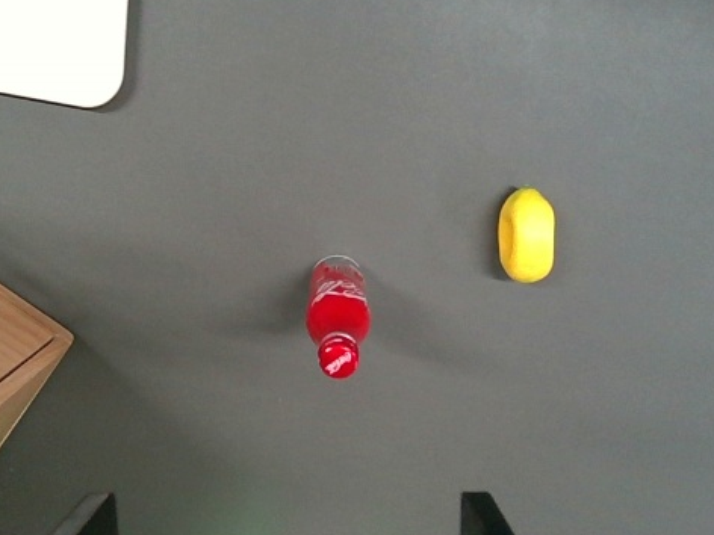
Operator: Compute the norm of the vector from the bottle at (338, 312) to the spot at pixel (21, 349). Answer in m.
Robot: 0.295
Operator: Distance, the spot at pixel (708, 534) to the spot at pixel (6, 342), in m?
Robot: 0.781
Operator: Give me the depth of the bottle at (338, 312). Answer in m.
Robot: 0.442
